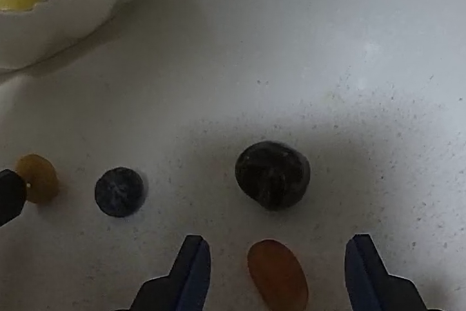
[request] In a Ken Burns effect going from the dark blue fruit seen at x=120, y=191 to the larger black fruit seen at x=272, y=175, does the view drift left or right?
a: right
b: left
[reply] a
[request] Would it be a mistake to describe the dark blue fruit seen at x=120, y=191 as being to the right of the orange oblong fruit seen at x=277, y=279 in this photo?
a: no
b: yes
[reply] b
